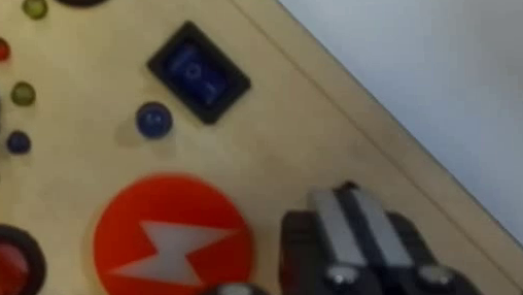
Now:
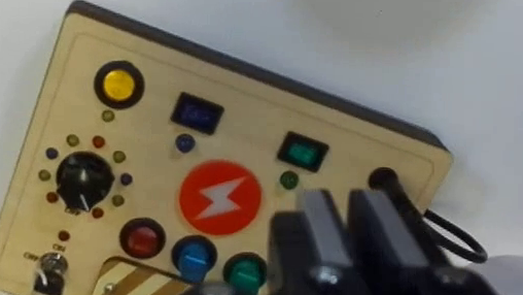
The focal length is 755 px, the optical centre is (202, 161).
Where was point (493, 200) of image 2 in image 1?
out of view
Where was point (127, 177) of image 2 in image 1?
[21, 140]
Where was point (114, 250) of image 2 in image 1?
out of view
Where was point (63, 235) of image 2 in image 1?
out of view
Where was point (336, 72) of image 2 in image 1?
[460, 122]
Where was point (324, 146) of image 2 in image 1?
hidden
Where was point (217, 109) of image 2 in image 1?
[238, 82]
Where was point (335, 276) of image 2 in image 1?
on the gripper
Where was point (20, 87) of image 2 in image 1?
out of view
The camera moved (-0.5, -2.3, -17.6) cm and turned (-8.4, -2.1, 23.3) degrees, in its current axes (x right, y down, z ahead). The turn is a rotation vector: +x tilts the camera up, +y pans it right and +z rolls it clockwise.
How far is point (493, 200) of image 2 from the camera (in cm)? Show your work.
Same point in image 1: out of view, so can't triangulate
Depth ≈ 39.3 cm
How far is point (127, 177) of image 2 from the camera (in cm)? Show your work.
Same point in image 1: (21, 140)
Lens distortion: small
Corrected for the turn = (21, 140) rotated by (8.4, 2.1, -23.3) degrees = (32, 100)
Disparity in x = 32 − 127 = -95 px
Pixels from centre = 32 − 202 = -170 px
Depth = (focal length × move right − pixels from centre × move ahead) / disparity = (755 × (-0.5) − (-170) × (-17.6)) / (-95) = (-377.5 − 2992) / (-95) = -3369.5 / (-95) = 35.5 cm
